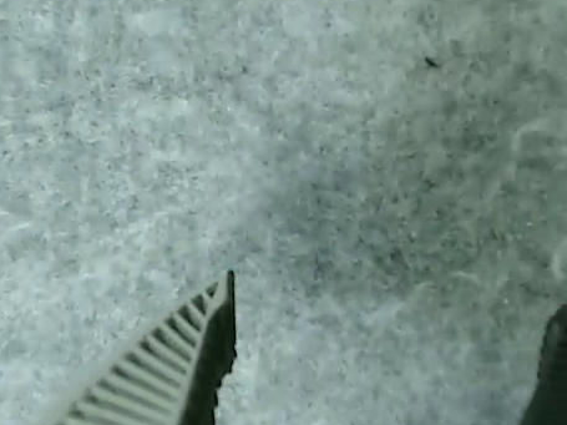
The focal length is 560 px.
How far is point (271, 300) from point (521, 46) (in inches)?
3.54

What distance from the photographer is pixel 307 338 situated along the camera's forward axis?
0.148 m

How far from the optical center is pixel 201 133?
144 millimetres

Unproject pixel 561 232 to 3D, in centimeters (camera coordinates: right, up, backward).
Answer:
(7.1, -0.5, -14.2)

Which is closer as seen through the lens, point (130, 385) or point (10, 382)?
point (130, 385)

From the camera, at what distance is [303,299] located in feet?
0.482

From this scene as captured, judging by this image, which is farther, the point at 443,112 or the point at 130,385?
the point at 443,112

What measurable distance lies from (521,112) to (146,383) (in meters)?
0.108

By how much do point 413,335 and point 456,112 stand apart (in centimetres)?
5.8

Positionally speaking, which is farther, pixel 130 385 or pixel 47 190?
pixel 47 190

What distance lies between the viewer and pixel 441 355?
0.482 ft

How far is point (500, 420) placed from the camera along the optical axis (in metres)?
0.148

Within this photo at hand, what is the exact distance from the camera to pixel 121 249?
14.8cm

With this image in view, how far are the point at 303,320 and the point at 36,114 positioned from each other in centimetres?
8.7

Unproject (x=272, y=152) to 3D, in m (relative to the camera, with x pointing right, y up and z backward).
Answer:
(-0.003, 0.015, -0.144)

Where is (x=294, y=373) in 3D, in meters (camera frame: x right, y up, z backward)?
(0.003, -0.042, -0.149)

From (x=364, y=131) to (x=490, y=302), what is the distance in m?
0.055

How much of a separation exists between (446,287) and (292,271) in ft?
0.131

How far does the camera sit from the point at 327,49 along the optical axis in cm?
14.1

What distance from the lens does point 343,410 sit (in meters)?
0.149

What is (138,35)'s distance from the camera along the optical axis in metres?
0.143
